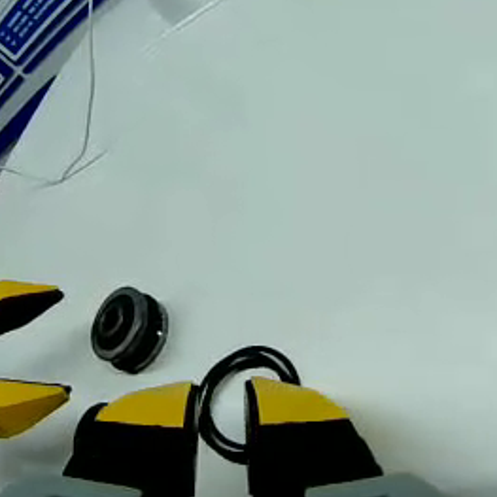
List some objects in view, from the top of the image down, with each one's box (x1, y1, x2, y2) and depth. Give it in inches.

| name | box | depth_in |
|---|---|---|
| black metal pulley | [91, 287, 168, 374] | 7.2 |
| black cable | [197, 346, 300, 465] | 6.0 |

